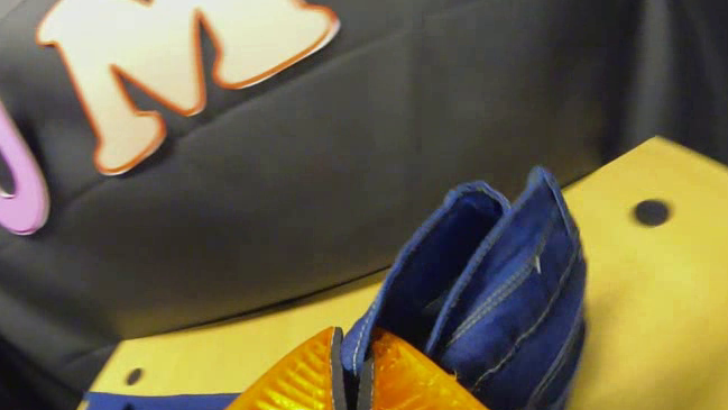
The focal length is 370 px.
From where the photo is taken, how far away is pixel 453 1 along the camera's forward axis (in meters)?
0.360

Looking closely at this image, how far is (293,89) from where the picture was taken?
39.5 cm

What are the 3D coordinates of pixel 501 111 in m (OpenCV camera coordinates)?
(0.184, -0.136, 0.434)

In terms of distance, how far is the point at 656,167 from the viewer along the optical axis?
0.380 meters

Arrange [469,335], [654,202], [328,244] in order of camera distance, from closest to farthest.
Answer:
[469,335] < [654,202] < [328,244]

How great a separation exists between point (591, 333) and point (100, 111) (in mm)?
631

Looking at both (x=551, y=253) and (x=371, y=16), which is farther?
(x=371, y=16)

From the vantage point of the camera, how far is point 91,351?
1.859 ft

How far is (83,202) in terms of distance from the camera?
16.73 inches

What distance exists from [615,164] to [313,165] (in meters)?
0.445

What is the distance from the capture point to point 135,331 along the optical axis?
548 millimetres

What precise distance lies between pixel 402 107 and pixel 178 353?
1.750 feet

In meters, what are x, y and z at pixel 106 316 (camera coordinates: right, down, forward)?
(-0.488, 0.258, 0.528)

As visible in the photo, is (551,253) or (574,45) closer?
(551,253)

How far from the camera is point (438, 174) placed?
0.466m

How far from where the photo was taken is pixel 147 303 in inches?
20.41

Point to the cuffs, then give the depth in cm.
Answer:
(496, 289), 13.1 cm

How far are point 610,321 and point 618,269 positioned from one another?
73 mm
